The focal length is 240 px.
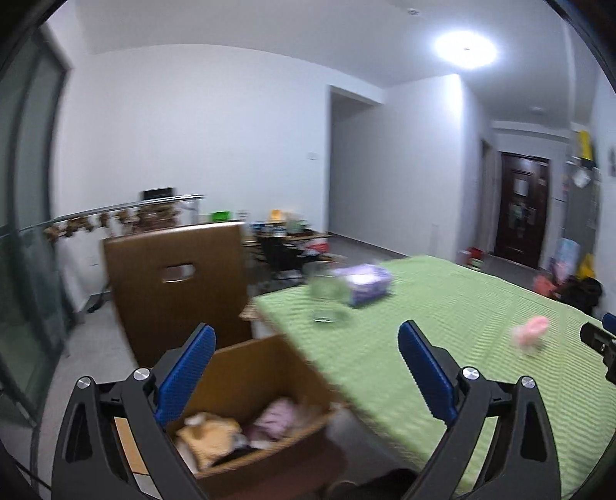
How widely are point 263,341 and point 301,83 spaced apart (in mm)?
3022

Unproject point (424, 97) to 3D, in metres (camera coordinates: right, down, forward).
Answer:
(1.656, -2.233, 2.394)

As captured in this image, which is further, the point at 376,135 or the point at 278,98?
the point at 376,135

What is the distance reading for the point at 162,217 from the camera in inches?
61.39

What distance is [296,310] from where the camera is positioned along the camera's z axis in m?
0.510

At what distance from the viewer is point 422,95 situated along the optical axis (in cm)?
240.3

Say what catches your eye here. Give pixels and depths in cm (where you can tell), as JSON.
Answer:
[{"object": "cardboard box", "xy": [253, 389], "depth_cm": 42.9}, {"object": "glass", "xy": [327, 298]}, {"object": "single ceiling lamp", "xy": [464, 50]}]

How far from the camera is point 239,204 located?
95.22 inches

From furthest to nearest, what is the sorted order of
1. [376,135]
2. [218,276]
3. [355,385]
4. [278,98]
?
[376,135] → [278,98] → [218,276] → [355,385]

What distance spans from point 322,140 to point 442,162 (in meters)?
1.592

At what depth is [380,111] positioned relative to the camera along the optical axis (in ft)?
10.083

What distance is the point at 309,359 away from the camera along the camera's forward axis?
365 mm

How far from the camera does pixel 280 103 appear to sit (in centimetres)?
230.0

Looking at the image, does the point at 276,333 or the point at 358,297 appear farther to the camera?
the point at 358,297

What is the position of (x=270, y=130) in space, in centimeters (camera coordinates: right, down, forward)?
(-39.1, -143.4, 234.9)

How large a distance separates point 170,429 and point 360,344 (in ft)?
1.402

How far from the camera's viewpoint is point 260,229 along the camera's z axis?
94.48 inches

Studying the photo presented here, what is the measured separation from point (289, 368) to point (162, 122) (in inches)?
95.11
